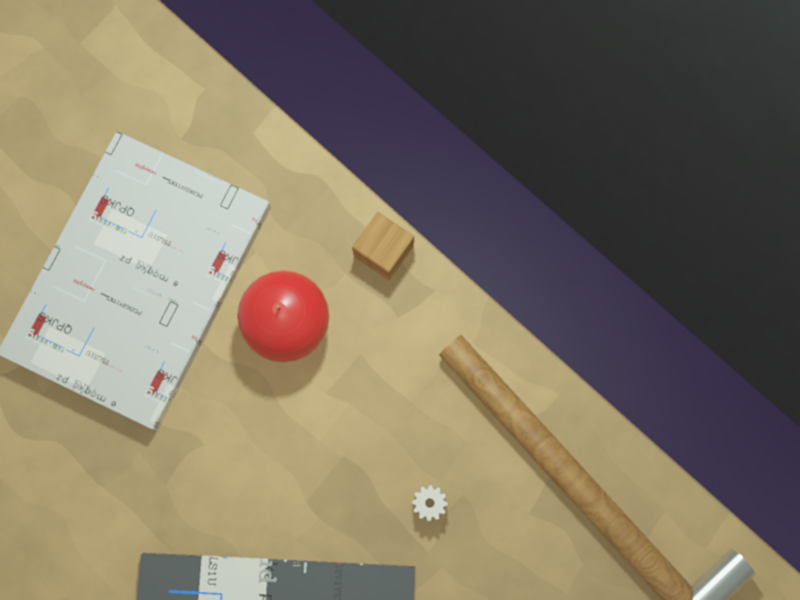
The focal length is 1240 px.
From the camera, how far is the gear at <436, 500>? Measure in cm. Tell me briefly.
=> About 96.4 cm.
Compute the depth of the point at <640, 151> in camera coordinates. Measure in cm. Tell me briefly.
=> Maybe 151.8 cm.
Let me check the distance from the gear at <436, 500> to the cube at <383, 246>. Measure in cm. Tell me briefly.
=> That's roughly 20.5 cm.
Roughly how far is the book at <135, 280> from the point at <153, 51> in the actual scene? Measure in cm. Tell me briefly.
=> About 20.4 cm, straight-line.
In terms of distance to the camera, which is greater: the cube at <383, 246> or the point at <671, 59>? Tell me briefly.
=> It would be the point at <671, 59>.
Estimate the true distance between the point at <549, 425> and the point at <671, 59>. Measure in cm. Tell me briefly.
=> About 46.7 cm apart.
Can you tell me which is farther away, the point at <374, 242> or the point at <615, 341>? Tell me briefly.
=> I think the point at <615, 341>.
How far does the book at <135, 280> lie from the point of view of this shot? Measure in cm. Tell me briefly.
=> 99.8 cm, roughly.
